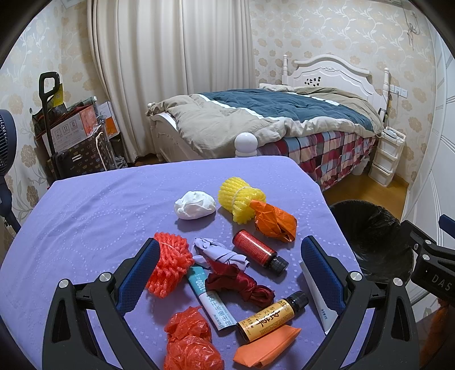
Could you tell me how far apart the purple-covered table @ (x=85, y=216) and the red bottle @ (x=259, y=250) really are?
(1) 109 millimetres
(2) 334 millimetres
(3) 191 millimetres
(2) 334 millimetres

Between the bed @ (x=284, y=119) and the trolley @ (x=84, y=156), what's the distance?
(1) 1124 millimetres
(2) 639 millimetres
(1) 1124 millimetres

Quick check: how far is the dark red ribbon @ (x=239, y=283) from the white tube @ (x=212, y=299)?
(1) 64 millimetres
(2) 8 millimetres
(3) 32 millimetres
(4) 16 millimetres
(3) 32 millimetres

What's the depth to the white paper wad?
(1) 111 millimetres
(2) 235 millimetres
(2) 235 millimetres

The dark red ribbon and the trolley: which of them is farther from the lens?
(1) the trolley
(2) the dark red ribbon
(1) the trolley

